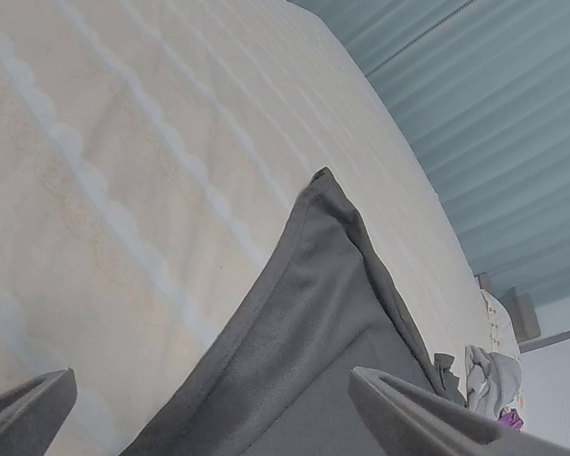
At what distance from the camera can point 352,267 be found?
311mm

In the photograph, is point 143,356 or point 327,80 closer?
point 143,356

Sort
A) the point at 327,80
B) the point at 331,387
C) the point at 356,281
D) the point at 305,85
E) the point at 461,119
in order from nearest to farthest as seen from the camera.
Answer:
1. the point at 331,387
2. the point at 356,281
3. the point at 305,85
4. the point at 327,80
5. the point at 461,119

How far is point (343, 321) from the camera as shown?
0.878 feet

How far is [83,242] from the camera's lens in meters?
0.12

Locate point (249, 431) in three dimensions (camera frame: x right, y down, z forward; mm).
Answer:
(-16, 117, 151)

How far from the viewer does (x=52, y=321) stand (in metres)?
0.10

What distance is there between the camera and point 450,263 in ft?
2.94

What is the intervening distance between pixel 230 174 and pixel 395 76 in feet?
4.86

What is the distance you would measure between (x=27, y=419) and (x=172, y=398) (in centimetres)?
8.9

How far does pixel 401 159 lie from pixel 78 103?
2.897 feet

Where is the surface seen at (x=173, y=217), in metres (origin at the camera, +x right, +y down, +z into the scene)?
(-0.068, -0.007, 0.175)

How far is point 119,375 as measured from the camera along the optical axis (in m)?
0.12

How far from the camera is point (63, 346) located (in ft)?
0.33

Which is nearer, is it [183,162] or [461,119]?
[183,162]

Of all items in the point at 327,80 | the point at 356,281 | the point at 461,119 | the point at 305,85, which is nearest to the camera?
the point at 356,281

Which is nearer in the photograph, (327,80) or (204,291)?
(204,291)

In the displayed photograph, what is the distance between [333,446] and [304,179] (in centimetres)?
25.3

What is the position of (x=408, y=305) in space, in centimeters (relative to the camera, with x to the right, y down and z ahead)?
(18.6, 11.2, 43.5)

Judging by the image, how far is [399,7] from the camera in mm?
1223

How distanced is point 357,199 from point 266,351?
11.54 inches

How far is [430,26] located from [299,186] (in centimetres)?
144.7

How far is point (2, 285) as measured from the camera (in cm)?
8.8
